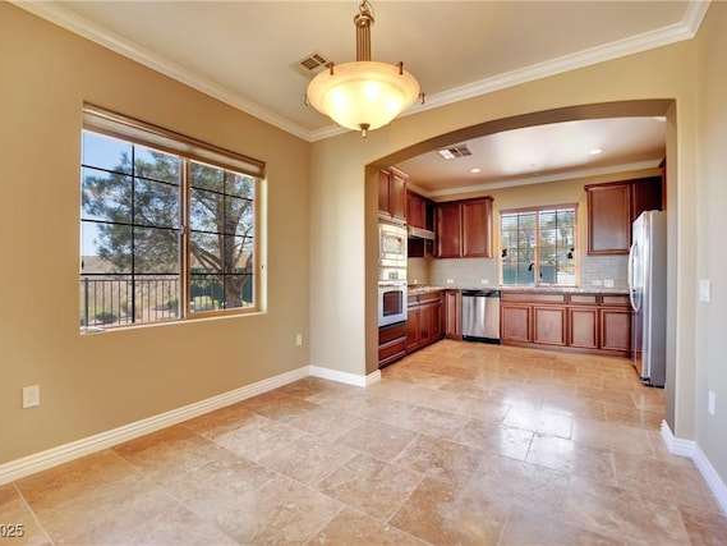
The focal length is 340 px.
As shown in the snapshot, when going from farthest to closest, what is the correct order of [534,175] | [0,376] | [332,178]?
[534,175] > [332,178] > [0,376]

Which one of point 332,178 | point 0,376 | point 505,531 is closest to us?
point 505,531

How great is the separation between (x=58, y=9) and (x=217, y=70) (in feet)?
3.16

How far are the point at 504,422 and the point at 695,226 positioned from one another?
1845 millimetres

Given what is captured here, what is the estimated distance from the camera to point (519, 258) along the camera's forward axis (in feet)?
19.4

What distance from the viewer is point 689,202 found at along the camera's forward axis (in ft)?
7.19

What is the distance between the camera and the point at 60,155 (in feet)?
6.92

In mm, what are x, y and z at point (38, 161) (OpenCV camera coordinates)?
(-1949, -667, 2023)

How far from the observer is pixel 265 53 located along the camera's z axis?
8.20 feet

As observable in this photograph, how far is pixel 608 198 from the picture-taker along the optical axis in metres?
5.05

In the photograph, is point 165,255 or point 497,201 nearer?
point 165,255

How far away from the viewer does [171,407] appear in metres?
2.66

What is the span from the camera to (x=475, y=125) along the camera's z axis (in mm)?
2922

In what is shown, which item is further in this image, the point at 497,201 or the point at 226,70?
the point at 497,201

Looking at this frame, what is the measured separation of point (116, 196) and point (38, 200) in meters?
0.46

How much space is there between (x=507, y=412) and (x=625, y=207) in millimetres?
3919

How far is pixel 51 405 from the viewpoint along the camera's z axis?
2.07m

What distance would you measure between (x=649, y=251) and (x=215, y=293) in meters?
4.36

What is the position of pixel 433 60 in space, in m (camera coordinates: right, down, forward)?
(0.53, -1.60, 2.57)

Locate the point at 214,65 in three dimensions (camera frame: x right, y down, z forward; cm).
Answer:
(-118, -162, 266)

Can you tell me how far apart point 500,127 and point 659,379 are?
3072 millimetres

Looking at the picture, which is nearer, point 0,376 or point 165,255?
point 0,376

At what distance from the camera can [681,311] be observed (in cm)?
223
